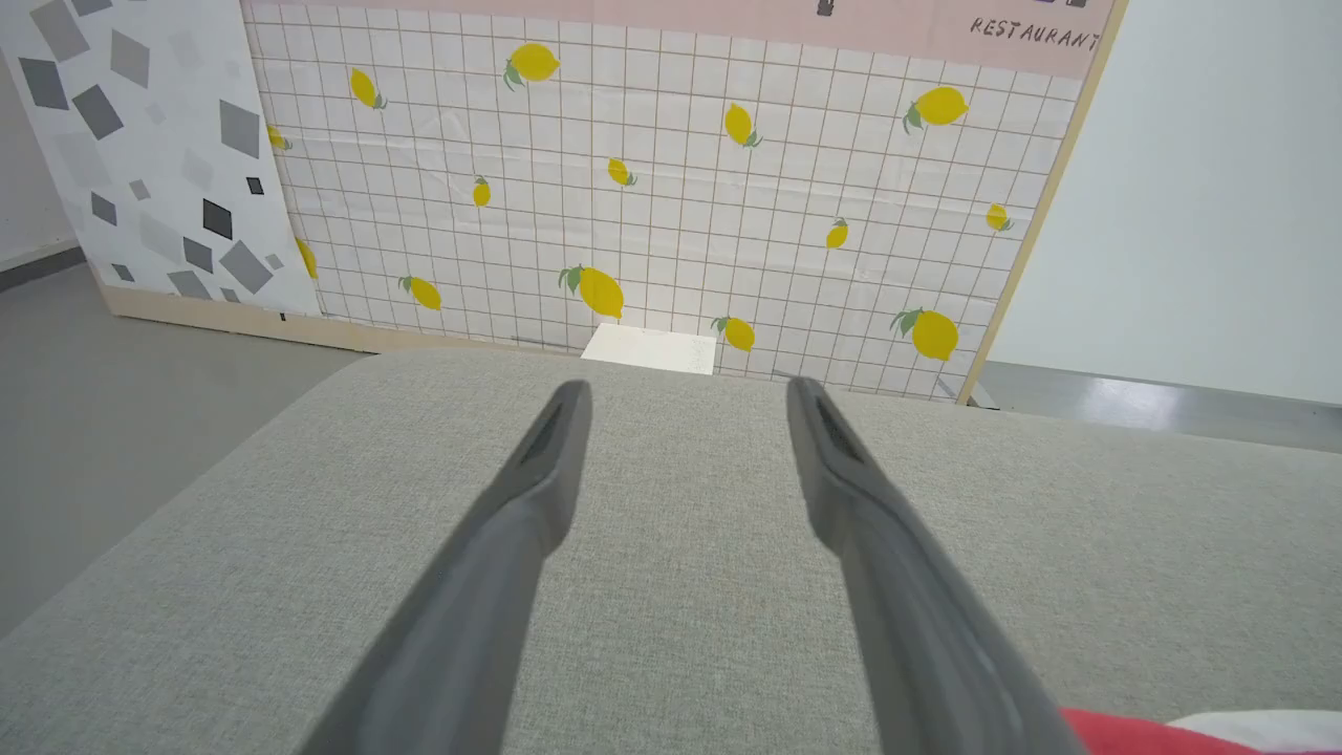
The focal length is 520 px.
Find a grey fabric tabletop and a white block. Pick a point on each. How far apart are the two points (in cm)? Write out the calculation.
Grey fabric tabletop: pixel (682, 588), depth ≈ 24.4 cm
White block: pixel (651, 349), depth ≈ 88.8 cm
Difference in the image plane ≈ 12.9 cm
Depth difference = 88.8 - 24.4 = 64.4 cm
Total distance = √(difference in the image plane² + depth difference²) = √(12.9² + 64.4²) = 65.7 cm
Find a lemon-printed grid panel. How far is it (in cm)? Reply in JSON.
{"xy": [672, 178], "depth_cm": 81.3}
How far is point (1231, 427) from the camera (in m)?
0.992
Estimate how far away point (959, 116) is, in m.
0.721
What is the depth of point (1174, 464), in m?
0.360
